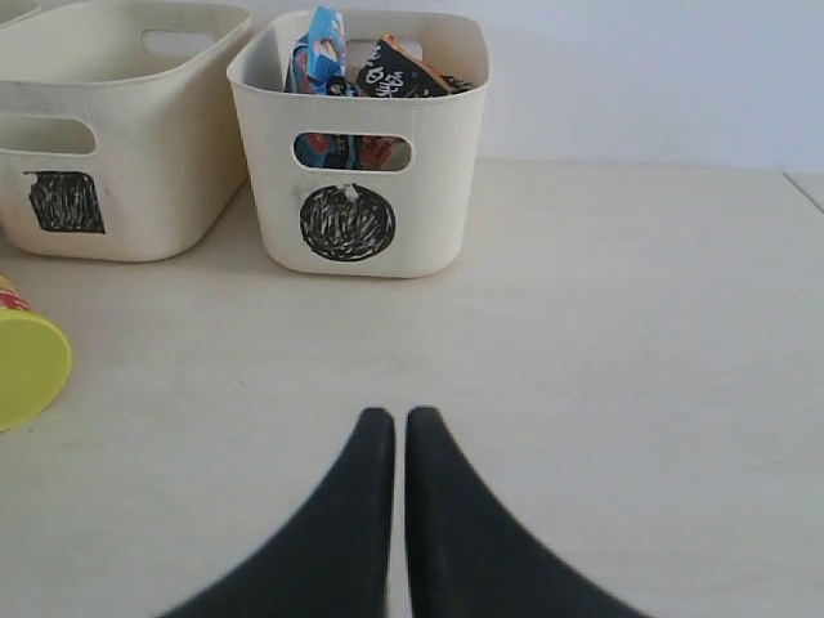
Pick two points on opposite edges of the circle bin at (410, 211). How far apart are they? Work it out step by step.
Physical size ≈ 15.5 cm
Edges: (243, 138), (475, 147)
Size in the image = √((475 - 243)² + (147 - 138)²) = 232 px
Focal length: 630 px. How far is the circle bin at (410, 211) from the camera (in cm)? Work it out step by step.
Depth = focal length · physical size / size in the image = 630 · 15.5 / 232 = 42.1 cm
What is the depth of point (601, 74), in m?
0.606
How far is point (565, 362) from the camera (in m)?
0.407
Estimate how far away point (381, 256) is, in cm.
46.0
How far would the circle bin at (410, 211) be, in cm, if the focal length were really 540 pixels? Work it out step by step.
Depth = focal length · physical size / size in the image = 540 · 15.5 / 232 = 36.1 cm
